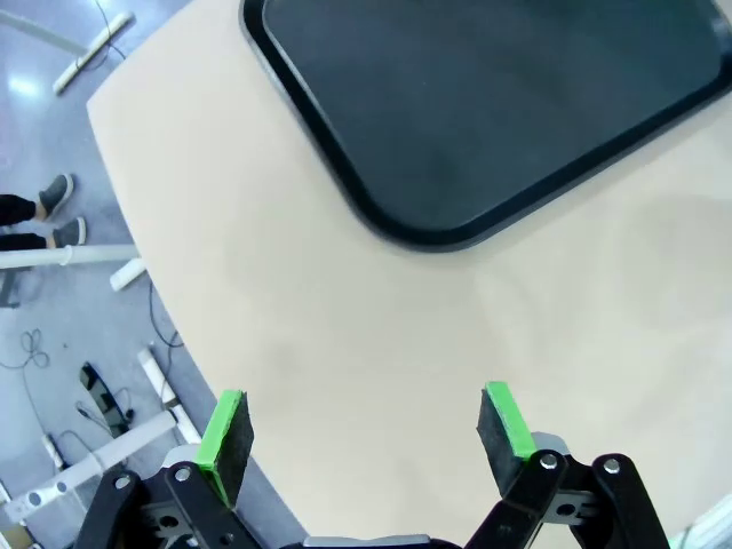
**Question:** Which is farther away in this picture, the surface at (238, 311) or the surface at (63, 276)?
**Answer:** The surface at (63, 276).

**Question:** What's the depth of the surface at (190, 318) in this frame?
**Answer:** 28.9 cm.

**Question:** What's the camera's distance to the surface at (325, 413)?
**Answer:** 27.4 cm.

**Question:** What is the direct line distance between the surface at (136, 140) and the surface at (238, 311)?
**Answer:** 16.9 cm.

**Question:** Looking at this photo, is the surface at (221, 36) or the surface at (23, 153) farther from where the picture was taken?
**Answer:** The surface at (23, 153).

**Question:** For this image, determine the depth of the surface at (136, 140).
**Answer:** 29.0 cm.

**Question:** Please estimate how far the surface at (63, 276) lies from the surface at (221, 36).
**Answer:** 157.9 cm.

